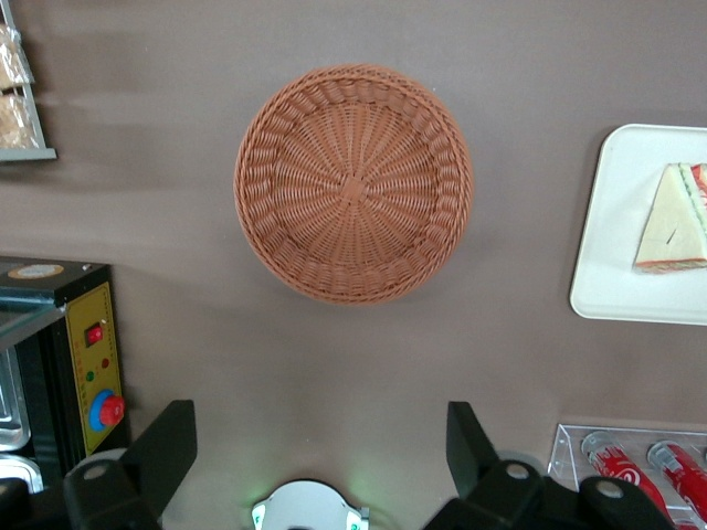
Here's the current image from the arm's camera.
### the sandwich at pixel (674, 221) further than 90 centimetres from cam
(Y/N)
N

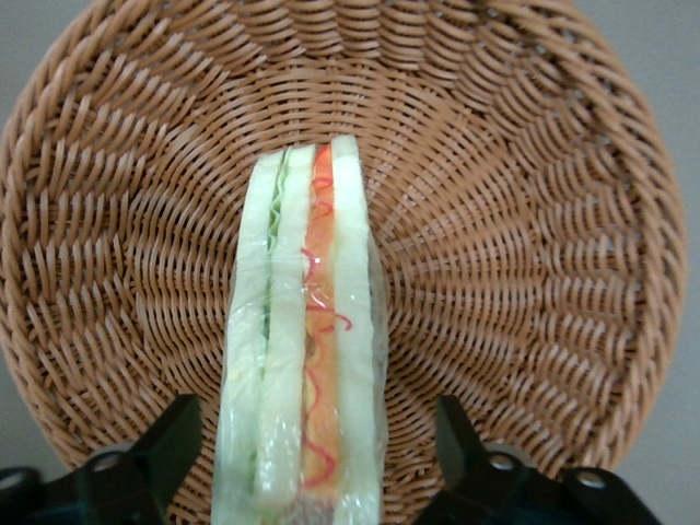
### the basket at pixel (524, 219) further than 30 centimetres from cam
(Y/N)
N

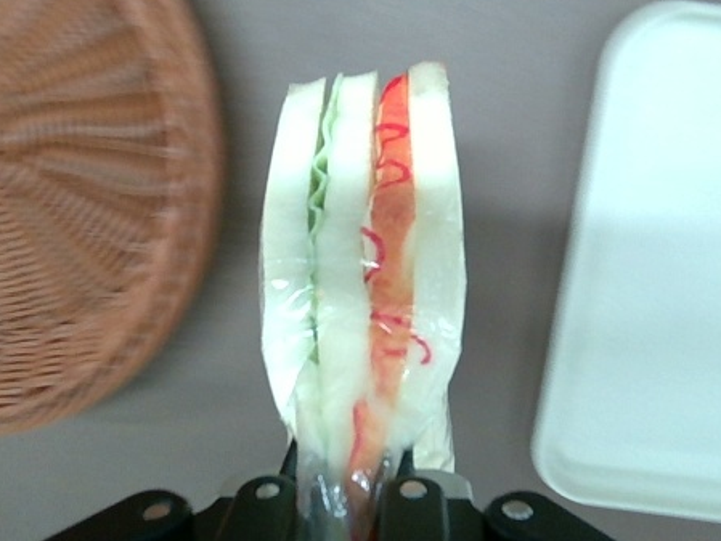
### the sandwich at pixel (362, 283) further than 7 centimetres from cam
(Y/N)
Y

